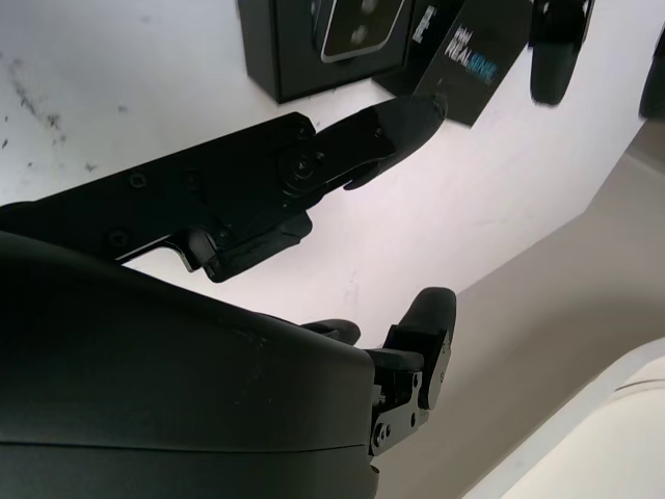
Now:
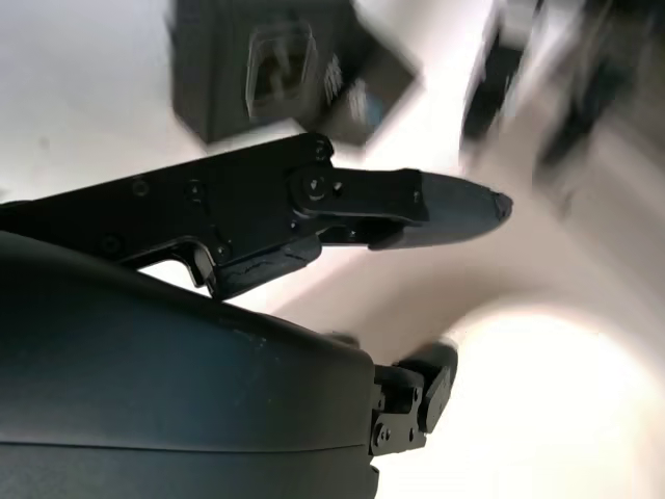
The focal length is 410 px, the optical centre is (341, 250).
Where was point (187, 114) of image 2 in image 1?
[253, 62]
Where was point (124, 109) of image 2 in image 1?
[192, 64]
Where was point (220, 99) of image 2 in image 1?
[278, 25]
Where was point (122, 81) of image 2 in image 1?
[186, 31]
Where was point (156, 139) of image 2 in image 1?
[229, 101]
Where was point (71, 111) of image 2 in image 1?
[140, 67]
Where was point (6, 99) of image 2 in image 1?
[79, 53]
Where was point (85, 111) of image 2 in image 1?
[154, 67]
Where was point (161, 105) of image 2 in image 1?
[230, 60]
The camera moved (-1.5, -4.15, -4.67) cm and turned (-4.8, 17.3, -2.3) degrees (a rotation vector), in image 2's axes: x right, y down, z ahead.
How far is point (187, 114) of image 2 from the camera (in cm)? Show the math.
In image 1: (253, 62)
Lens distortion: small
With the camera's turn undone = (253, 62) rotated by (4.8, -17.3, 2.3) degrees = (112, -15)
Shift in y = -15 - 114 = -129 px
Pixels from centre = -15 - 250 = -265 px
Depth = (focal length * move down - pixels from centre * move ahead) / shift = (410 * (-4.15) - (-265) * (-4.67)) / (-129) = (-1701.5 - 1237.55) / (-129) = -2939.05 / (-129) = 22.8 cm
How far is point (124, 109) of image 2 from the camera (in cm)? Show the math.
In image 1: (192, 64)
Lens distortion: small
With the camera's turn undone = (192, 64) rotated by (4.8, -17.3, 2.3) degrees = (27, -29)
Shift in y = -29 - 109 = -138 px
Pixels from centre = -29 - 250 = -279 px
Depth = (focal length * move down - pixels from centre * move ahead) / shift = (410 * (-4.15) - (-279) * (-4.67)) / (-138) = (-1701.5 - 1302.93) / (-138) = -3004.43 / (-138) = 21.8 cm
